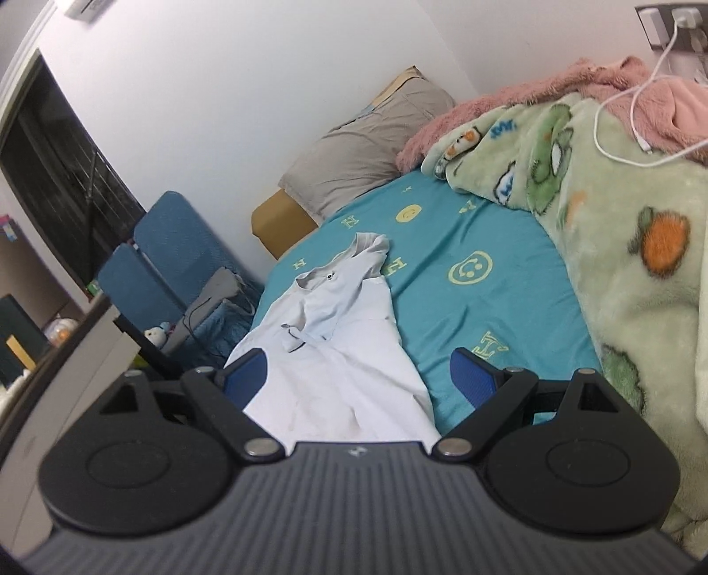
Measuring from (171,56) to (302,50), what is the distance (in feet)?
1.909

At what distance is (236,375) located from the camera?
0.098 m

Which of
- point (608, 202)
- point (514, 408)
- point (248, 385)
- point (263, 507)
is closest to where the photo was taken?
point (263, 507)

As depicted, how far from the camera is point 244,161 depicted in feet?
4.128

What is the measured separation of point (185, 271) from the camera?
1411 mm

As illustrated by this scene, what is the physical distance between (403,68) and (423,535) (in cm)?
138.6

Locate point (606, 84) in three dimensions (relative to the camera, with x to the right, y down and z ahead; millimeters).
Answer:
(349, -263, 307)

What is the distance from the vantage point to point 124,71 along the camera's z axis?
994 millimetres

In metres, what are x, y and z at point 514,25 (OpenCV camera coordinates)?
(0.424, -0.673, 0.635)

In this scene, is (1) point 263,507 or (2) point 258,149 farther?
(2) point 258,149

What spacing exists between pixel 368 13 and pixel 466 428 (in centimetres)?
141.8

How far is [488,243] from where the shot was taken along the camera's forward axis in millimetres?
528

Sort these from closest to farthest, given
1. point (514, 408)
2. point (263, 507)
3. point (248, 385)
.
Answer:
point (263, 507) → point (514, 408) → point (248, 385)

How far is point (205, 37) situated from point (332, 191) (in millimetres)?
886

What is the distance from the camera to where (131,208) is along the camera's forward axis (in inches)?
53.41

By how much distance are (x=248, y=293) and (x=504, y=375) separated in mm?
1320

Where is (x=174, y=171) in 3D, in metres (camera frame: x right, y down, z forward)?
(-0.822, -0.443, 1.252)

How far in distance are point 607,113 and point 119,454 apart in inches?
19.28

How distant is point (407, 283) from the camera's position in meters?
0.565

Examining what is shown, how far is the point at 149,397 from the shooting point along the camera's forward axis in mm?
69

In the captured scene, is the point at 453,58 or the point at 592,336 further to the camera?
the point at 453,58

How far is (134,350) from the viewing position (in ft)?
2.603

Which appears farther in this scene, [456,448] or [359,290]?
[359,290]
